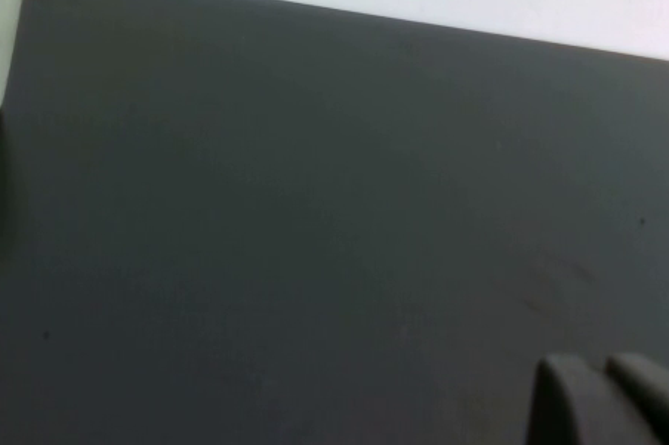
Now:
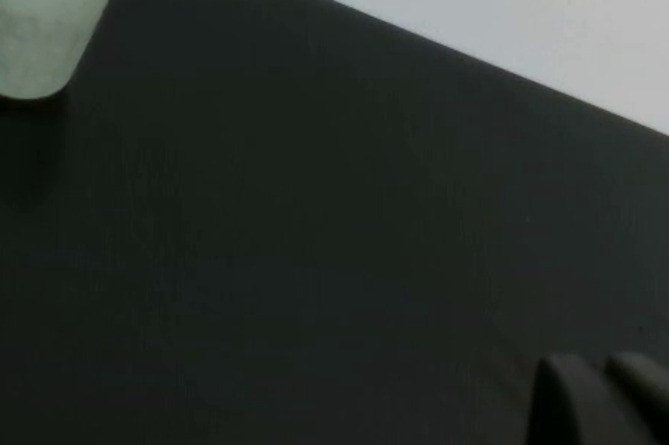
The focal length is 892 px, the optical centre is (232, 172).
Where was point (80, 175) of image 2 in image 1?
[33, 188]
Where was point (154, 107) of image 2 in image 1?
[96, 115]
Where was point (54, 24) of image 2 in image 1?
out of view
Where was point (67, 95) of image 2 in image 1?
[3, 119]
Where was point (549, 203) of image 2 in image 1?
[518, 129]
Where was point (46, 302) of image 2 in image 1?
[22, 312]
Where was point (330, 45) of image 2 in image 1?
[262, 32]
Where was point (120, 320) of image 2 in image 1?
[106, 314]
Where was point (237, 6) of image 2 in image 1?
[160, 15]
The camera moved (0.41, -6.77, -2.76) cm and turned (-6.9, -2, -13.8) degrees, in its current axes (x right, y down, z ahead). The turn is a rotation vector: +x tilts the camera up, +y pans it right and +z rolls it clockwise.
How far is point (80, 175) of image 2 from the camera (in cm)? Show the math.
In image 1: (33, 188)
Lens distortion: small
With the camera's turn undone = (33, 188) rotated by (6.9, 2, 13.8) degrees = (79, 37)
Parallax in y = 37 − 175 = -138 px
Pixels from centre = 37 − 172 = -135 px
Depth = (focal length × move down − pixels from centre × move ahead) / parallax = (892 × (-6.77) − (-135) × (-2.76)) / (-138) = (-6038.84 − 372.6) / (-138) = -6411.44 / (-138) = 46.5 cm
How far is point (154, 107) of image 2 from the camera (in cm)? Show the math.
In image 1: (96, 115)
Lens distortion: small
With the camera's turn undone = (96, 115) rotated by (6.9, 2, 13.8) degrees = (156, -20)
Parallax in y = -20 − 107 = -127 px
Pixels from centre = -20 − 172 = -192 px
Depth = (focal length × move down − pixels from centre × move ahead) / parallax = (892 × (-6.77) − (-192) × (-2.76)) / (-127) = (-6038.84 − 529.92) / (-127) = -6568.76 / (-127) = 51.7 cm
